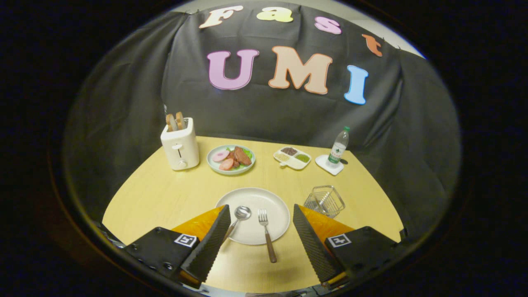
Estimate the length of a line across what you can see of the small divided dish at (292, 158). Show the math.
Physical size ≈ 17.1 cm
Edges: (275, 152), (308, 163)
Size in pixels = √((308 - 275)² + (163 - 152)²) = 35 px
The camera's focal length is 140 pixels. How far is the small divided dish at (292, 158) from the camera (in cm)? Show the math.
Distance = focal length × physical size / size in pixels = 140 × 17.1 / 35 = 68.4 cm
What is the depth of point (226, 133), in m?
0.808
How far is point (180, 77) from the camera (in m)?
0.561
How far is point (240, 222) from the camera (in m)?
0.304
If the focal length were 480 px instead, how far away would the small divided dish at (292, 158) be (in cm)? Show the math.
Distance = focal length × physical size / size in pixels = 480 × 17.1 / 35 = 234.5 cm
